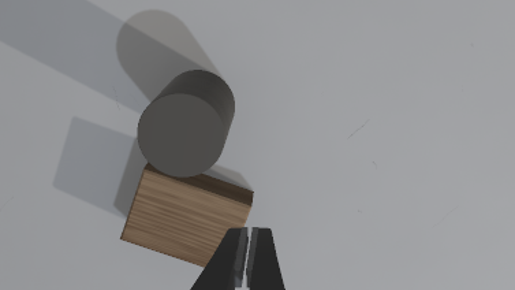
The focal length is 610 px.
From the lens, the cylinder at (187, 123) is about 9.9 inches away.
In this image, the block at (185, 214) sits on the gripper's left.
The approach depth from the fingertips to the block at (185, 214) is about 5.5 inches.
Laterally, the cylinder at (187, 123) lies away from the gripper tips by 1.3 inches to the left.
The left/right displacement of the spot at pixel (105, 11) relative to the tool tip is 3.2 inches to the left.
